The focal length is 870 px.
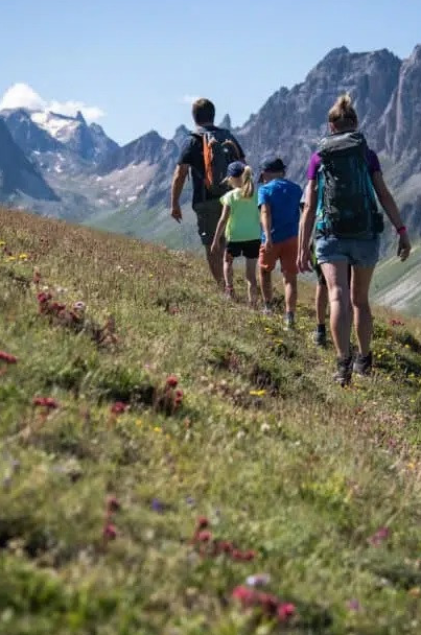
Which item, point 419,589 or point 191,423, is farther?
point 191,423

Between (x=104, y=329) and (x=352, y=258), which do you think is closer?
(x=104, y=329)

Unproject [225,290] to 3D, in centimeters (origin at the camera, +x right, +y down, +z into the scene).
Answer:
(30, -54, 1797)

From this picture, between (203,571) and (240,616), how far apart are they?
55 cm

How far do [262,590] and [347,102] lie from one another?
8.58 metres

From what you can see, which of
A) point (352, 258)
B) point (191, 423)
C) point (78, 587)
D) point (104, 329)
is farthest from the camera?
point (352, 258)

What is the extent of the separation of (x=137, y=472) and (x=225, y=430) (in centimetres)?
152

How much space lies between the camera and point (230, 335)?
1199 cm

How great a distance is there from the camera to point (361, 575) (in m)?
5.11

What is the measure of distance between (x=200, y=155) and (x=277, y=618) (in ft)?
44.3

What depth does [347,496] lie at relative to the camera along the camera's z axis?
6.25 m

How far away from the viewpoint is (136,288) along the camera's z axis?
44.2 ft

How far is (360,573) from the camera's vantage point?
202 inches

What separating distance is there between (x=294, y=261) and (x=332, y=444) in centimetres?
842

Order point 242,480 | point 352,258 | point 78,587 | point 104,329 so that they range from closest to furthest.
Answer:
point 78,587 < point 242,480 < point 104,329 < point 352,258

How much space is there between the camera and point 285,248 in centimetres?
1593

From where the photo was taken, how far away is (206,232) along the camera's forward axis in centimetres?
1783

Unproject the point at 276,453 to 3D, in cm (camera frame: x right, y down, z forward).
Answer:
(53, 109, 688)

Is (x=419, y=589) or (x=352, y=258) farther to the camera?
(x=352, y=258)

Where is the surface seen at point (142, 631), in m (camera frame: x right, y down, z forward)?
(-0.31, 1.42, 3.85)

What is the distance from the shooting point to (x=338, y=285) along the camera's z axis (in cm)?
1173

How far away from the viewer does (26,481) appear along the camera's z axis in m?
4.92

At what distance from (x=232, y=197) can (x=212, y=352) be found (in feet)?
21.3
